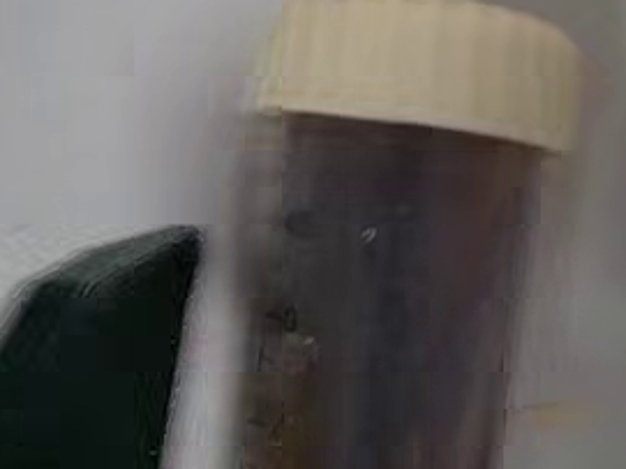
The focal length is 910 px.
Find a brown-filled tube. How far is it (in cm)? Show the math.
Pixel: (359, 442)
Endpoints: (242, 358), (508, 390)
Size in the image = √((508 − 242)² + (390 − 358)²) = 268 px
Actual size ≈ 2.7 cm
Depth = focal length × actual size ÷ size in the image = 910 × 2.7 ÷ 268 = 9.2 cm
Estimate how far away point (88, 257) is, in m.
0.086
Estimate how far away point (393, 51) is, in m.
0.086
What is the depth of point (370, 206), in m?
0.087
